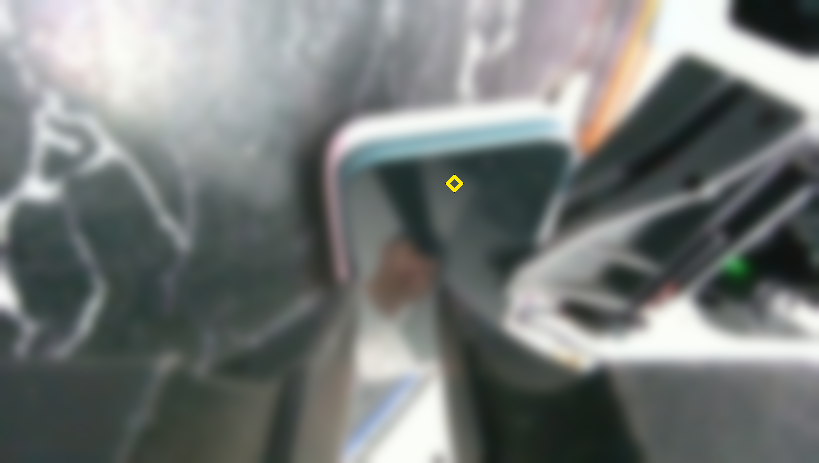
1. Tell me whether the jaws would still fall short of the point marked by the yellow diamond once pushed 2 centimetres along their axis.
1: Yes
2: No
2
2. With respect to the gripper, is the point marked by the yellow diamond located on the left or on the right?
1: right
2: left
1
